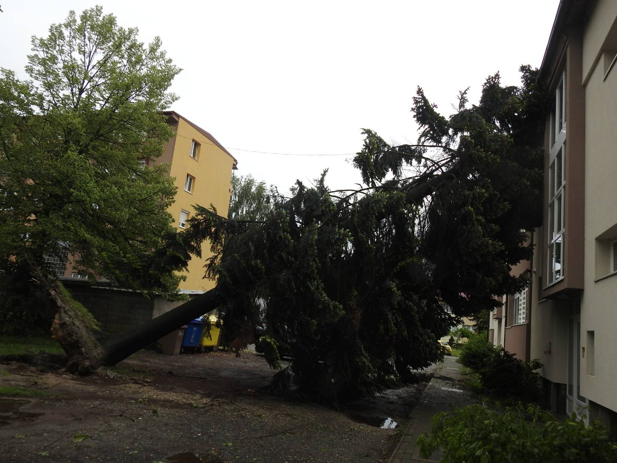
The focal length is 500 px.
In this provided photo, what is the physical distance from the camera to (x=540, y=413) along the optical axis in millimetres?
4367

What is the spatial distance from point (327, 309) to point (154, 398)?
3.41 meters

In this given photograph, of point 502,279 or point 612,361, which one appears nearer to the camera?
point 612,361

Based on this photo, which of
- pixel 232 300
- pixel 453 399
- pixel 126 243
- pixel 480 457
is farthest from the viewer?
pixel 126 243

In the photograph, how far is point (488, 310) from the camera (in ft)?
40.1

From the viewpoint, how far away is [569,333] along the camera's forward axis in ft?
36.8

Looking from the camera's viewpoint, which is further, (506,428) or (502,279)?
(502,279)

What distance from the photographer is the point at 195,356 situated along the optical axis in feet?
54.9

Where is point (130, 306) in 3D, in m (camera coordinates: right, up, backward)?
(-6.22, -2.62, -17.59)

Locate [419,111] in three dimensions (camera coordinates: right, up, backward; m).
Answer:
(2.84, 3.08, -12.88)

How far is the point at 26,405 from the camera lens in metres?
7.06

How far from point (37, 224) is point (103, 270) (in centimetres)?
235

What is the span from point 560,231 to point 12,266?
15191 millimetres

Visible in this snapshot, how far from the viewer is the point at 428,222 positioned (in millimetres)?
11586

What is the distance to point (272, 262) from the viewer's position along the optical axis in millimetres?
9859

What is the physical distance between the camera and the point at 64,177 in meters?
15.0

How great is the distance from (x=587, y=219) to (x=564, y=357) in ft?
13.1

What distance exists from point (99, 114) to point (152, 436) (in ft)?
42.2

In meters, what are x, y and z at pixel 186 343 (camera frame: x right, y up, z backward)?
(-4.08, -3.74, -16.77)

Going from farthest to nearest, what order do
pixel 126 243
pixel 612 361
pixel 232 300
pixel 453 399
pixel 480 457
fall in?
pixel 126 243 → pixel 453 399 → pixel 232 300 → pixel 612 361 → pixel 480 457

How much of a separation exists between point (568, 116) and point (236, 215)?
33483 mm

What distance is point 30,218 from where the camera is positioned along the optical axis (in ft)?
55.6

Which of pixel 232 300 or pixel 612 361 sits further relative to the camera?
pixel 232 300
